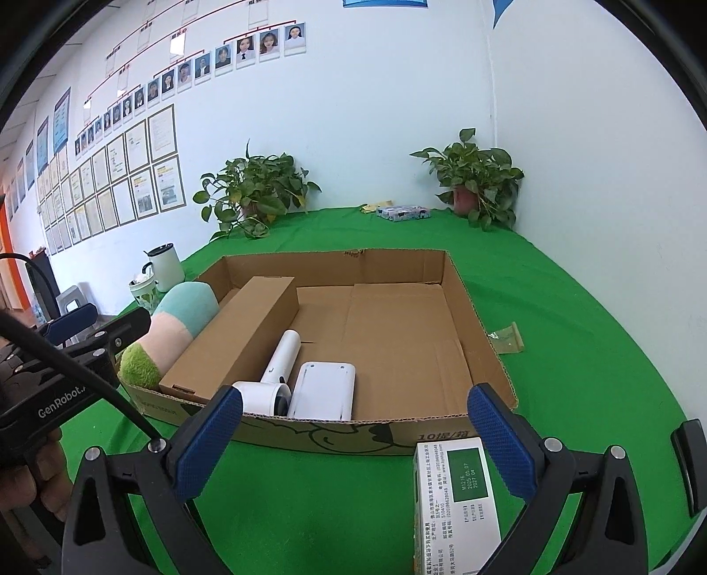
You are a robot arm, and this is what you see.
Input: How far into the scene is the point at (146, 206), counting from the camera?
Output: ~143.7 cm.
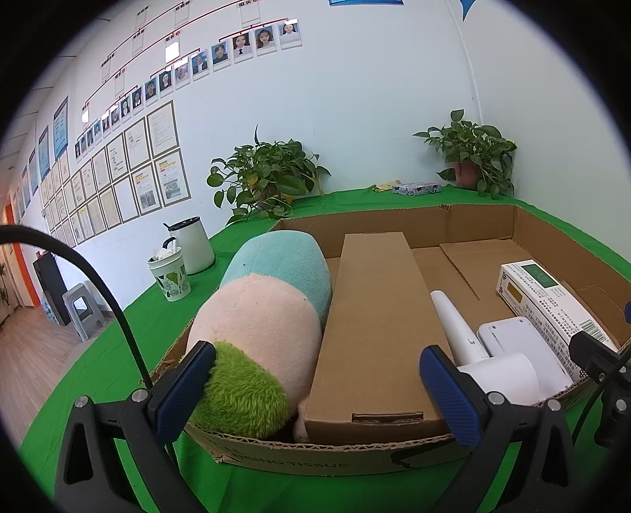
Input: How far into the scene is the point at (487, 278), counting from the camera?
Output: ~29.0 cm.
